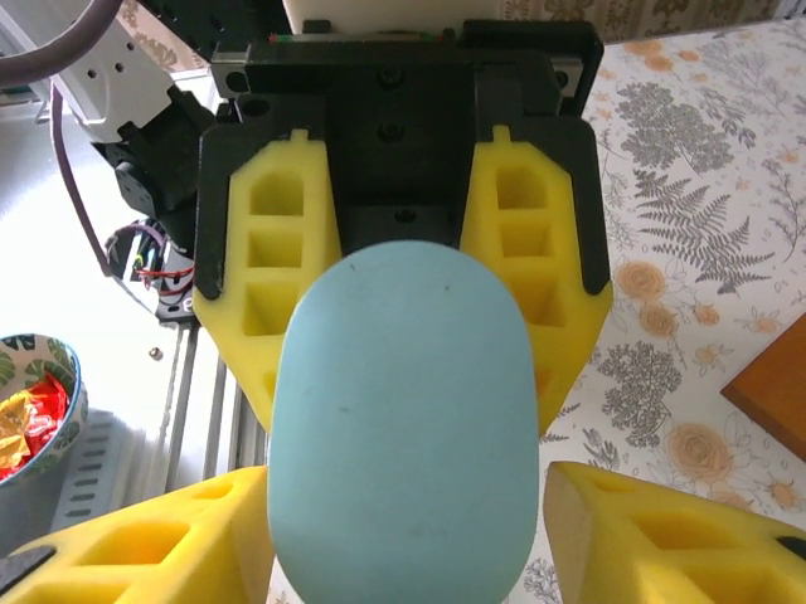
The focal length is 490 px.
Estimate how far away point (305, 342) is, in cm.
7.6
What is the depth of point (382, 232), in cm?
14.3
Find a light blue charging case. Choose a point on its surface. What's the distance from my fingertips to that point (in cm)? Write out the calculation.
Where the fingertips would meet: at (412, 488), depth ≈ 9.3 cm
Light blue charging case: at (404, 471), depth ≈ 6.9 cm
Ahead = object depth − fingertip depth = 6.9 − 9.3 = -2.4 cm
Right of the fingertips ≈ -0.1 cm
Down from the fingertips ≈ -1.2 cm
Total distance = √(ahead² + right² + down²) = √((-2.4)² + (-0.1)² + (-1.2)²) = 2.7 cm
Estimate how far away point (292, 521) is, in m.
0.069
